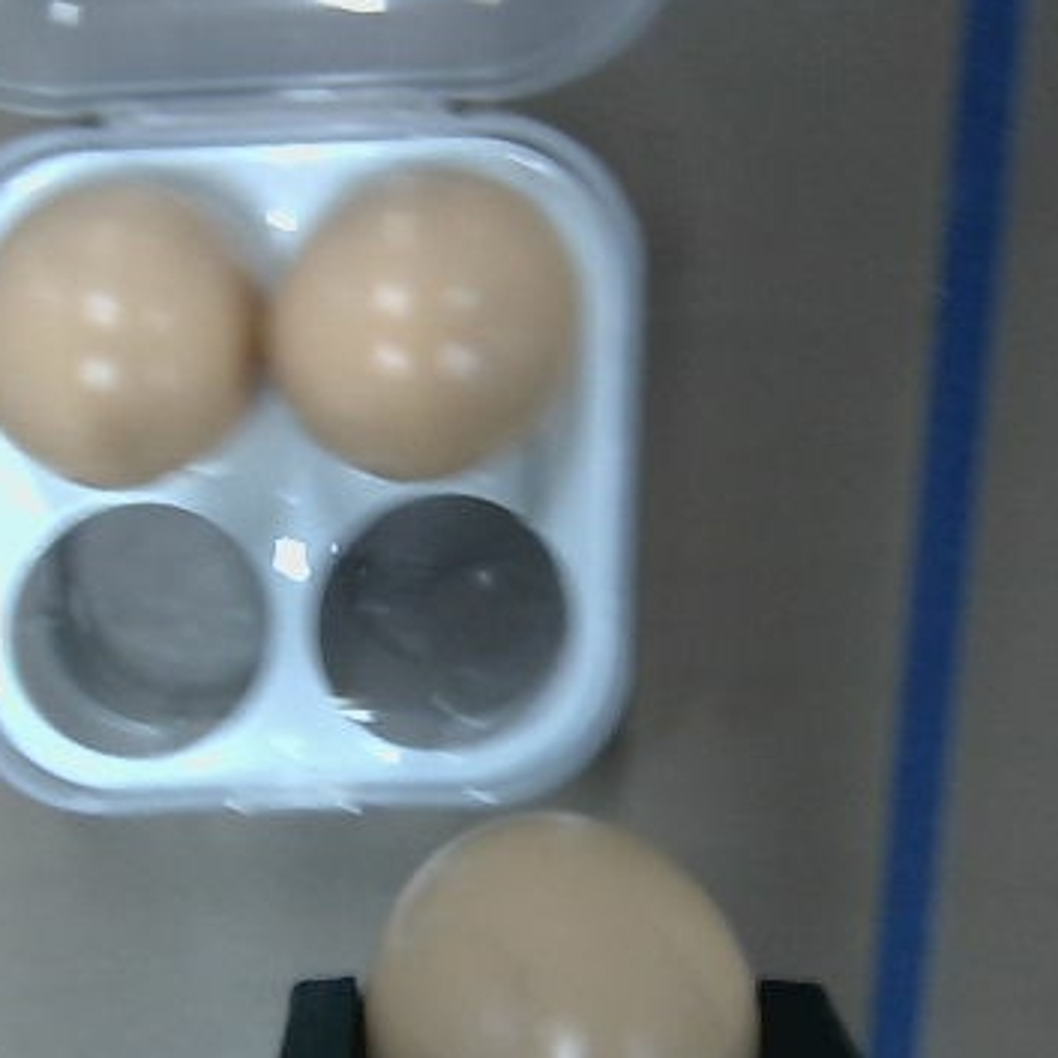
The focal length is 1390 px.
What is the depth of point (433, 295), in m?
0.173
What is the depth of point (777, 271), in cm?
23.1
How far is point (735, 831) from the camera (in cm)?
25.0
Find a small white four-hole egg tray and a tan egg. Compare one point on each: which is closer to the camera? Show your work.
Small white four-hole egg tray: at (292, 484), depth ≈ 20.8 cm
Tan egg: at (567, 1029), depth ≈ 12.9 cm
Comparison: 12.9 < 20.8
Answer: tan egg
